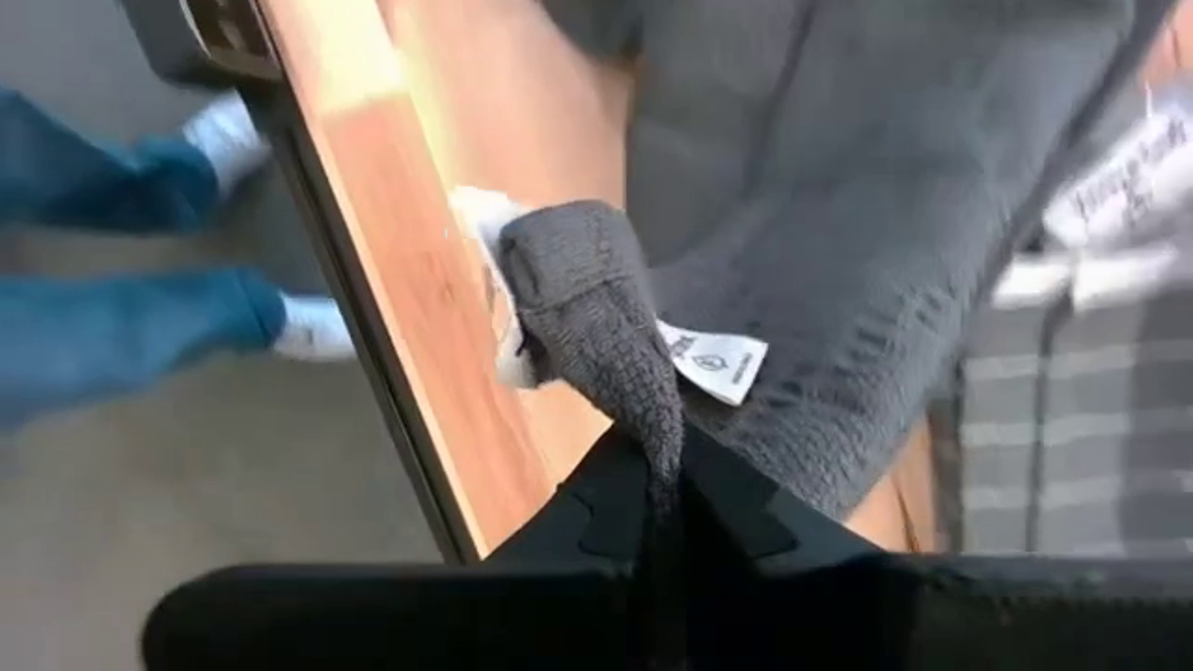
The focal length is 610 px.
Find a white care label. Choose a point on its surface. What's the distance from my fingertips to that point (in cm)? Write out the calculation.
Where the fingertips would meet: at (655, 440), depth ≈ 10.9 cm
White care label: at (1128, 192), depth ≈ 24.7 cm
Ahead = object depth − fingertip depth = 24.7 − 10.9 = 13.8 cm
Right of the fingertips ≈ 20.9 cm
Down from the fingertips ≈ -7.8 cm
Total distance = √(ahead² + right² + down²) = √(13.8² + 20.9² + (-7.8)²) = 26.2 cm
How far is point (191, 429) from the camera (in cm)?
107.4
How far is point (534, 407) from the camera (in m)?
0.302
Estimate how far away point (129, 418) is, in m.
1.080
